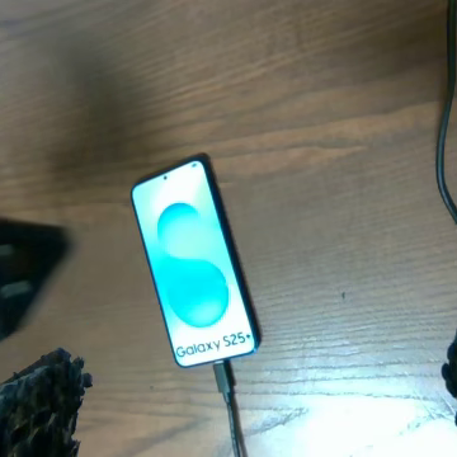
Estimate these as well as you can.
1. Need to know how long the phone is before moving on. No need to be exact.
16 cm
